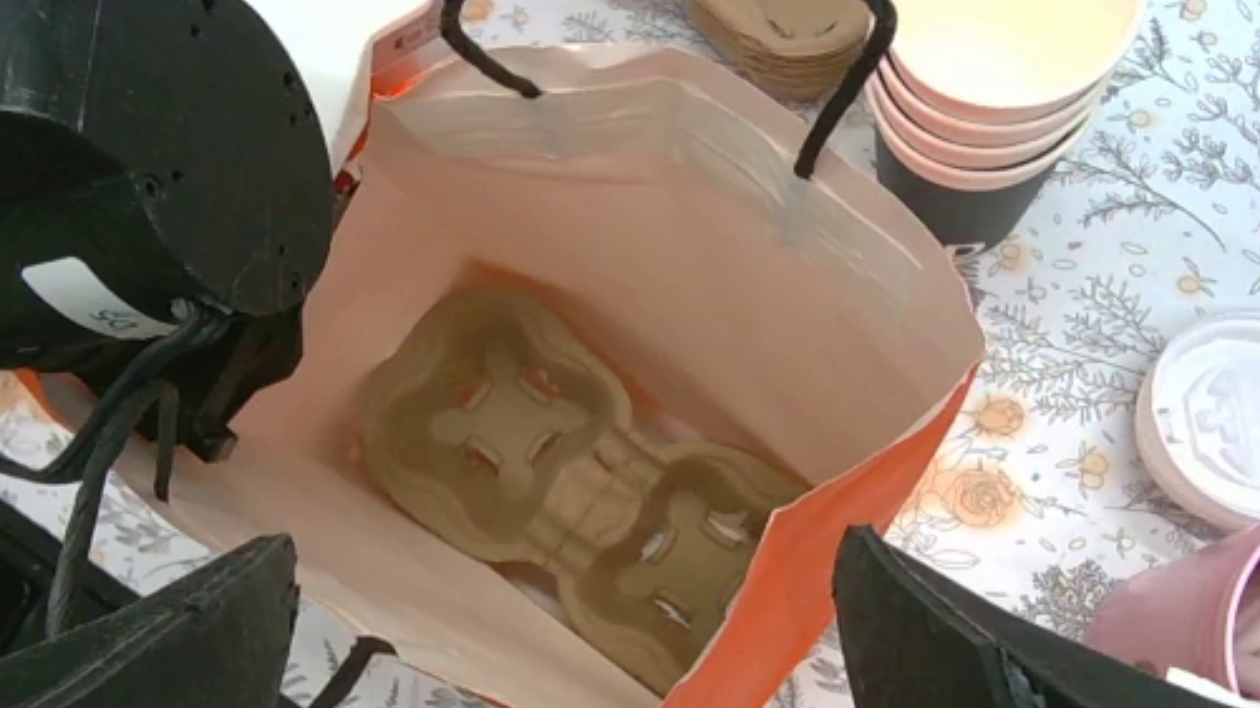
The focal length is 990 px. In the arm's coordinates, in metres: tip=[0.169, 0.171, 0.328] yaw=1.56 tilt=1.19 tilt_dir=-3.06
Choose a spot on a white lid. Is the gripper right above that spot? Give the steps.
White lid: at (1258, 409)
Where the gripper would land: (731, 687)
Gap right in the picture ≈ 0.226 m
Gap up in the picture ≈ 0.109 m
Picture right, in the arm's axes = (cos(yaw), sin(yaw)) = (cos(1.56), sin(1.56)) = (0.011, 1.000)
Picture up, in the arm's axes = (-sin(yaw), cos(yaw)) = (-1.000, 0.011)
Move = gap right · picture right + gap up · picture up = 0.226 · (0.011, 1.000) + 0.109 · (-1.000, 0.011) = (-0.107, 0.227) m
Goal = tip + move = (0.169, 0.171) + (-0.107, 0.227) = (0.062, 0.398) m
Length of the move = √((-0.107)² + 0.227²) = 0.251 m
Lined up (within 0.02 m)? 0.251 ≥ 0.02, so no
